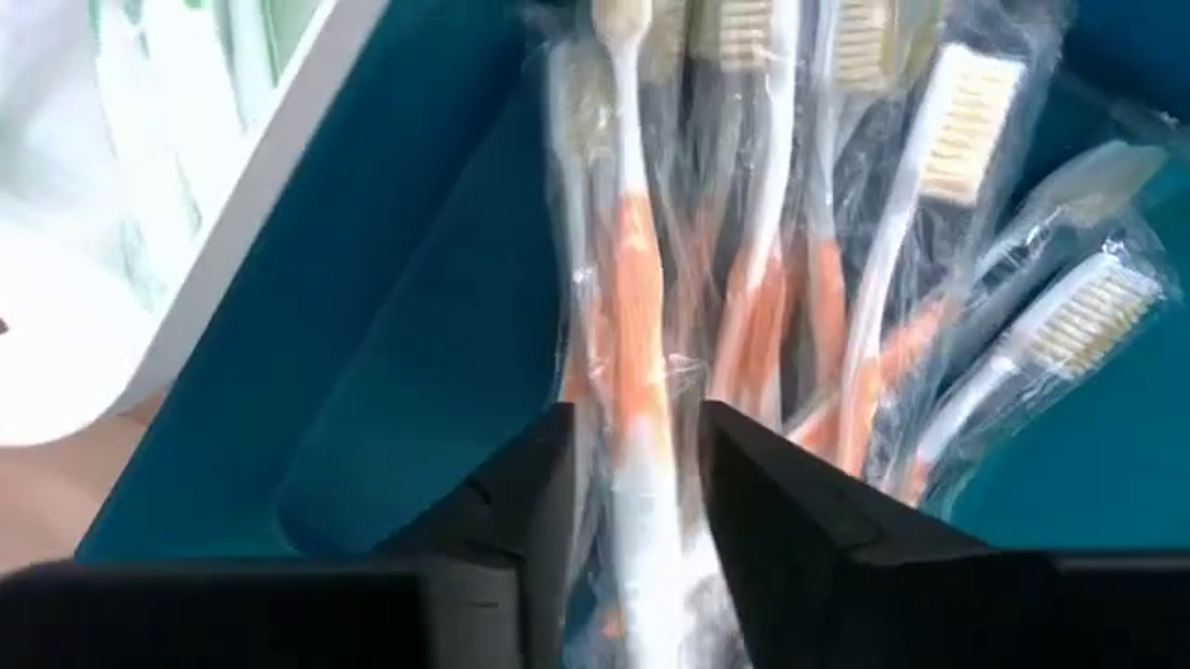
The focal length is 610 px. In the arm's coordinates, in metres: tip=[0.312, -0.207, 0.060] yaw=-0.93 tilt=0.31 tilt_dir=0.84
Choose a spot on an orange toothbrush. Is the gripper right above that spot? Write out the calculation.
Orange toothbrush: at (633, 316)
Going straight down, the gripper lands at: (648, 418)
Gap right in the image ~ -0.004 m
Gap up in the image ~ 0.020 m
Image right, in the arm's axes = (cos(yaw), sin(yaw)) = (cos(-0.93), sin(-0.93)) = (0.598, -0.802)
Image up, in the arm's axes = (-sin(yaw), cos(yaw)) = (0.802, 0.598)
Move = gap right * image right + gap up * image up = -0.004 * (0.598, -0.802) + 0.020 * (0.802, 0.598) = (0.014, 0.015) m
Target = tip + move = (0.312, -0.207) + (0.014, 0.015) = (0.326, -0.192) m
Distance to move = sqrt(0.014**2 + 0.015**2) = 0.021 m
Lined up (within 0.02 m)? 0.021 >= 0.02, so no
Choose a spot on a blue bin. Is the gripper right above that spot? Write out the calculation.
Blue bin: at (400, 374)
Going straight down, the gripper lands at: (648, 418)
Gap right in the image ~ -0.070 m
Gap up in the image ~ 0.002 m
Image right, in the arm's axes = (cos(yaw), sin(yaw)) = (cos(-0.93), sin(-0.93)) = (0.598, -0.802)
Image up, in the arm's axes = (-sin(yaw), cos(yaw)) = (0.802, 0.598)
Move = gap right * image right + gap up * image up = -0.070 * (0.598, -0.802) + 0.002 * (0.802, 0.598) = (-0.040, 0.057) m
Target = tip + move = (0.312, -0.207) + (-0.040, 0.057) = (0.272, -0.150) m
Distance to move = sqrt((-0.040)**2 + 0.057**2) = 0.070 m
Lined up (within 0.02 m)? 0.070 >= 0.02, so no
